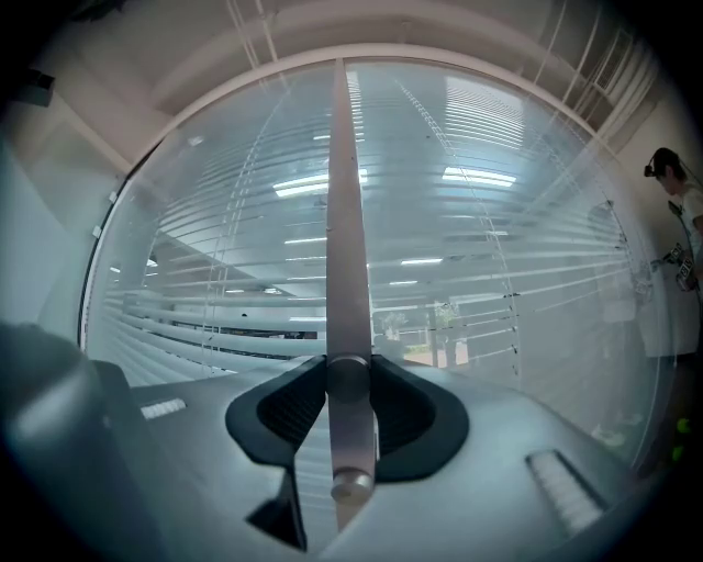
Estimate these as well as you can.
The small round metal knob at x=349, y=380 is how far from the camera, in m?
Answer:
0.105
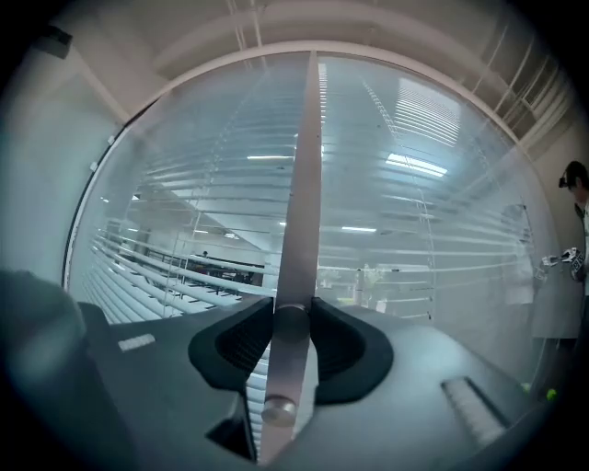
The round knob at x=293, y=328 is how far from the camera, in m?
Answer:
0.101
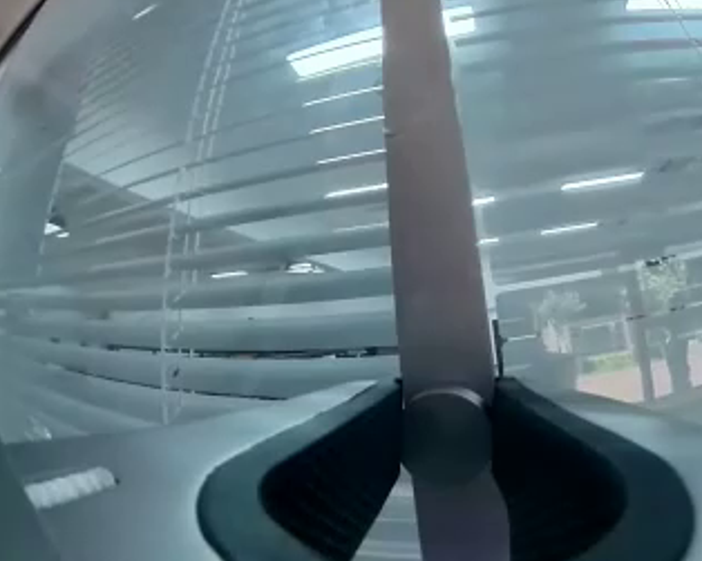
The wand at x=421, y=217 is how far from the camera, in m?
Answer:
0.112
